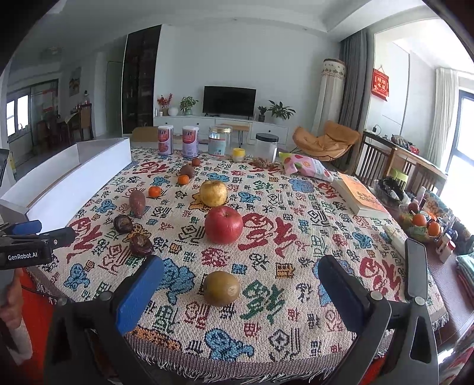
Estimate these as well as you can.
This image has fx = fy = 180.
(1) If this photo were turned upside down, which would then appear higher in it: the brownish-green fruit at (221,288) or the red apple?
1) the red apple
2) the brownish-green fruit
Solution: 2
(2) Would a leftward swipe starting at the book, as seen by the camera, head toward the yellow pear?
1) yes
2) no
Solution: 1
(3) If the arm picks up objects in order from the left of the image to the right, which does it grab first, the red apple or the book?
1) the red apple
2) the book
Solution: 1
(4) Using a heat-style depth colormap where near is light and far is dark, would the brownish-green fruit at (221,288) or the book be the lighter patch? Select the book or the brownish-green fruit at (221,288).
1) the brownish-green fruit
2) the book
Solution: 1
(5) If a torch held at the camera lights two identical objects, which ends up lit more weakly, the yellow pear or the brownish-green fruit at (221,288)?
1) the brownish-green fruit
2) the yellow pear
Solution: 2
